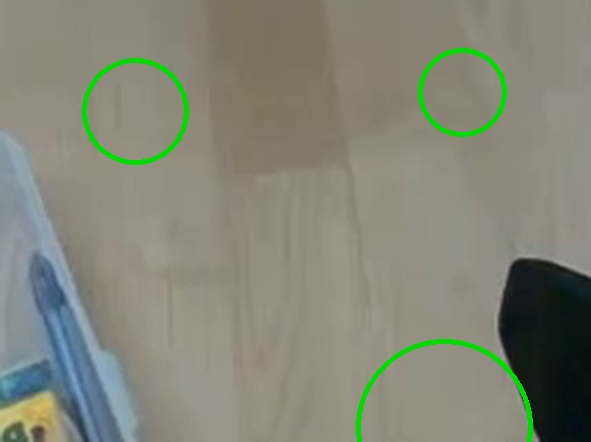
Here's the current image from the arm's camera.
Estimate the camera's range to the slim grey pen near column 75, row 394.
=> Its depth is about 29.7 centimetres.
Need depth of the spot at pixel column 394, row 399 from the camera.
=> The depth is 30.5 centimetres.
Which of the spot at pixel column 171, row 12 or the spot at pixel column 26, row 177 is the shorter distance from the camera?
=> The spot at pixel column 26, row 177, it seems.
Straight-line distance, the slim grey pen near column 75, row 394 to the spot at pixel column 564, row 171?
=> Roughly 18.4 centimetres.
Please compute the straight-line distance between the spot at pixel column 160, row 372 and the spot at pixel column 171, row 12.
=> That's roughly 14.7 centimetres.
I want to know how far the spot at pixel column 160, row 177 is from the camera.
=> I'd estimate 33.5 centimetres.
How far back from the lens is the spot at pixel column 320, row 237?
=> About 32.5 centimetres.
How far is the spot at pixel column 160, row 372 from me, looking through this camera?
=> It's about 31.0 centimetres away.
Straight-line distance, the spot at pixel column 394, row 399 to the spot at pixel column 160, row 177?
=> Best guess: 11.3 centimetres.
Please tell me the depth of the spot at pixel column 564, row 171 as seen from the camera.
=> 33.1 centimetres, roughly.
